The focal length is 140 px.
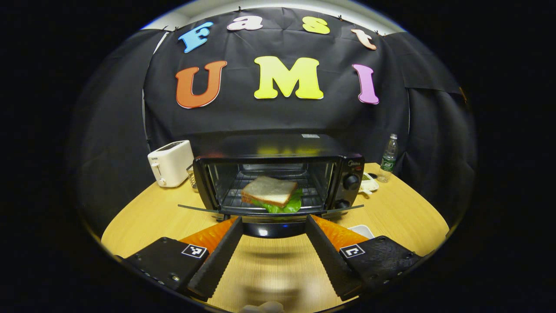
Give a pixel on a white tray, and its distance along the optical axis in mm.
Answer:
(360, 230), 208 mm

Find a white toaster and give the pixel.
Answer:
[170, 163]

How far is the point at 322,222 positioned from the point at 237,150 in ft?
0.655

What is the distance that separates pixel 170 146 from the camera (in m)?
0.433

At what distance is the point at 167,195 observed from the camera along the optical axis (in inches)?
13.77

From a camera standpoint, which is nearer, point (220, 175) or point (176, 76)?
point (220, 175)

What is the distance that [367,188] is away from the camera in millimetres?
362

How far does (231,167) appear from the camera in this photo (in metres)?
0.360

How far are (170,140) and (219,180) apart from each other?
0.551m

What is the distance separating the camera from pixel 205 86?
19.58 inches

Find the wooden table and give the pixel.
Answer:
(143, 221)

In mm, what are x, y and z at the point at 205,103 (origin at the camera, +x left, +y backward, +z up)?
(323, -524, 289)

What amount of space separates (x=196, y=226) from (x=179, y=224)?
5.3cm

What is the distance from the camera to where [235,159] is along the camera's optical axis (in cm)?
21.0

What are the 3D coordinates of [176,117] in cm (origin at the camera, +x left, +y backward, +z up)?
(49.6, -52.5, 23.7)

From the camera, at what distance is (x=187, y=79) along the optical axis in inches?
18.34

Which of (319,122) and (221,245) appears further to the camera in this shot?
(319,122)

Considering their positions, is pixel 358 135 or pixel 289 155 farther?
pixel 358 135

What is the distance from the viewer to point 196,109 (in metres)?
0.525

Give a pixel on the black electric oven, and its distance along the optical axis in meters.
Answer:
(278, 174), 0.406 meters

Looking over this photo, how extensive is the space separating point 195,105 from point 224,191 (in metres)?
0.498
